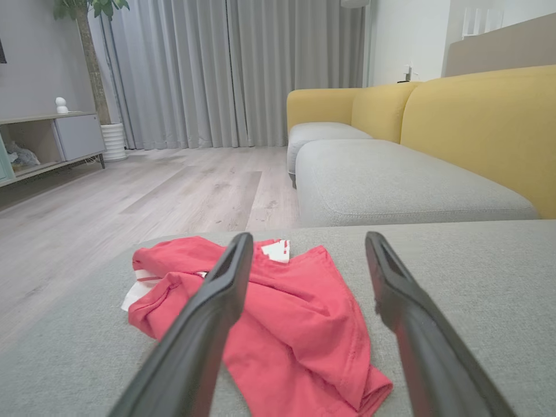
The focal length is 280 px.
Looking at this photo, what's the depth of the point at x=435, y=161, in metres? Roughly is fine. 1.01 metres
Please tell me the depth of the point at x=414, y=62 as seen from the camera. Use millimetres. 2011 millimetres
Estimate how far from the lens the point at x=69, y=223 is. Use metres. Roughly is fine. 1.55 metres
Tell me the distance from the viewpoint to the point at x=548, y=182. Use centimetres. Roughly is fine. 64 centimetres
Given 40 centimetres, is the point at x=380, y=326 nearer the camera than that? yes
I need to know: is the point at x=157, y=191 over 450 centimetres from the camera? no
